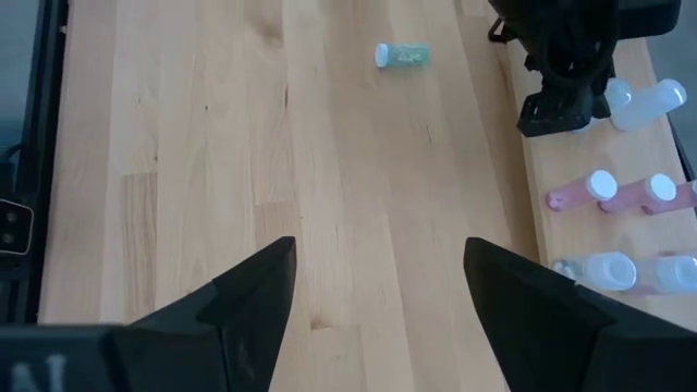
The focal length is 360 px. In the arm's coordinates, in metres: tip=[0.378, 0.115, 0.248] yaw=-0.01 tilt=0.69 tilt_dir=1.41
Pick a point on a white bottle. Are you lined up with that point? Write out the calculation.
White bottle: pixel (661, 98)
Going straight down, the gripper lands at: (327, 295)
Offset right in the picture ≈ 0.337 m
Offset up in the picture ≈ 0.197 m
Picture right, in the arm's axes = (cos(yaw), sin(yaw)) = (cos(-0.01), sin(-0.01)) = (1.000, -0.010)
Picture up, in the arm's axes = (-sin(yaw), cos(yaw)) = (0.010, 1.000)
Move = offset right × picture right + offset up × picture up = 0.337 × (1.000, -0.010) + 0.197 × (0.010, 1.000) = (0.339, 0.194) m
New position = tip + move = (0.378, 0.115) + (0.339, 0.194) = (0.717, 0.309) m
Distance to move = √(0.339² + 0.194²) = 0.391 m
Lined up (within 0.02 m)? 0.391 ≥ 0.02, so no
